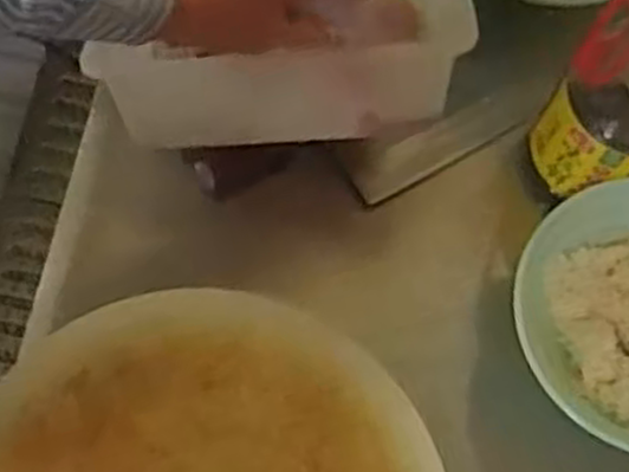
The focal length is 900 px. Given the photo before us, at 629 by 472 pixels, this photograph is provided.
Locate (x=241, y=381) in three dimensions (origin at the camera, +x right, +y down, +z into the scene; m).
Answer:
(-0.057, 0.114, 0.697)

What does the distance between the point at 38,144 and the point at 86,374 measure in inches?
39.62

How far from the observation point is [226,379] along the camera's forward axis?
69.7 centimetres

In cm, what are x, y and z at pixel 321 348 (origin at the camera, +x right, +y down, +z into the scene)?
(0.5, 9.0, 71.3)

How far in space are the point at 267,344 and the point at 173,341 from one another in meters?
0.07

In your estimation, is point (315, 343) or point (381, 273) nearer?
point (315, 343)

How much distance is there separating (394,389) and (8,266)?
101.2cm

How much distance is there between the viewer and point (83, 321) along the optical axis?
712 millimetres

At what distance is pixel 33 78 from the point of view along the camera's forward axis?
5.453 feet

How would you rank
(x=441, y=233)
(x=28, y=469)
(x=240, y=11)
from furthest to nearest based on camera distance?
(x=441, y=233), (x=28, y=469), (x=240, y=11)

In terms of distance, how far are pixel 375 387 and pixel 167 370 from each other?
0.536ft

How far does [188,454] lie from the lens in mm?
678

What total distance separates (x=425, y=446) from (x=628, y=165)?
269mm

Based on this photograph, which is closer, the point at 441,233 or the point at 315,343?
the point at 315,343

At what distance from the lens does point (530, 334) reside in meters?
0.74

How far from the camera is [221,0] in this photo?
0.53 meters

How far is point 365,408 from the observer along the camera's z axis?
69.9cm

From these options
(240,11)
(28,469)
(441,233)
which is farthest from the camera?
(441,233)

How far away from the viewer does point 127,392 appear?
686 millimetres

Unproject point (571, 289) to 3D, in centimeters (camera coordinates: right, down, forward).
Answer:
(20.7, 4.4, 74.3)

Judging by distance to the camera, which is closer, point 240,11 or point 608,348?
point 240,11

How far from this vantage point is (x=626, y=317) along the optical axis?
731mm
